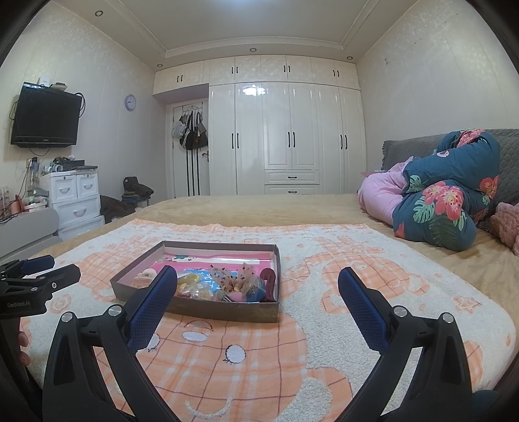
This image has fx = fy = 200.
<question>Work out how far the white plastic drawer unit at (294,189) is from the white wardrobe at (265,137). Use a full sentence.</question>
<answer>As the crow flies, the white plastic drawer unit at (294,189) to the white wardrobe at (265,137) is 84.1 cm.</answer>
